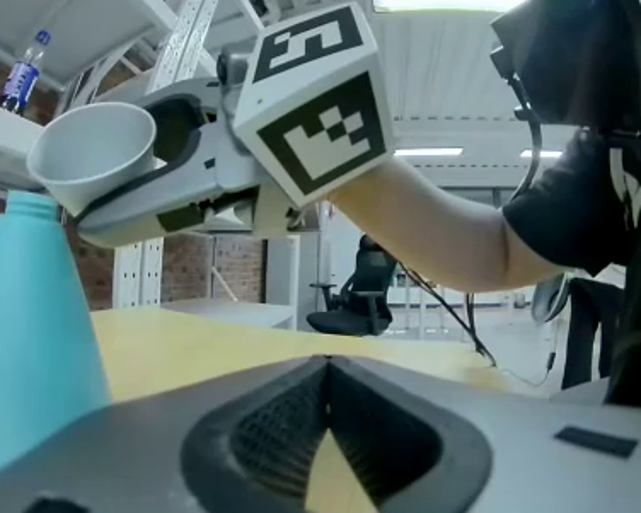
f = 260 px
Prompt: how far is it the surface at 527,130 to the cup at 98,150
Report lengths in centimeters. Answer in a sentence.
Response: As the crow flies, the surface at 527,130 to the cup at 98,150 is 435 cm.

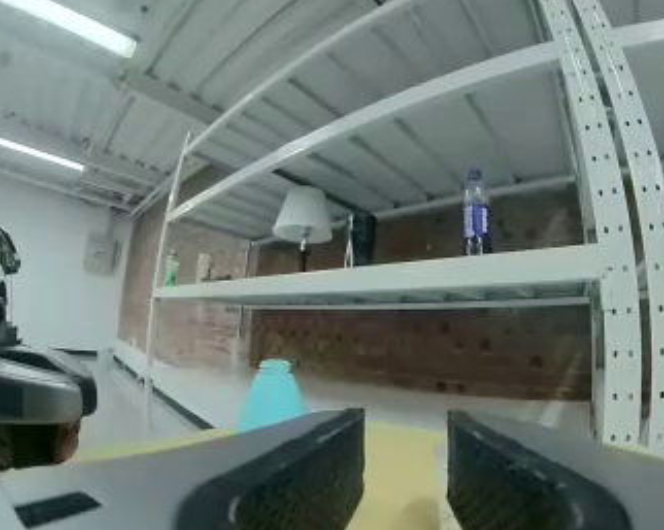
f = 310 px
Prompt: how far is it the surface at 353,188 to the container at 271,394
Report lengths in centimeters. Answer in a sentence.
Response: As the crow flies, the surface at 353,188 to the container at 271,394 is 104 cm.

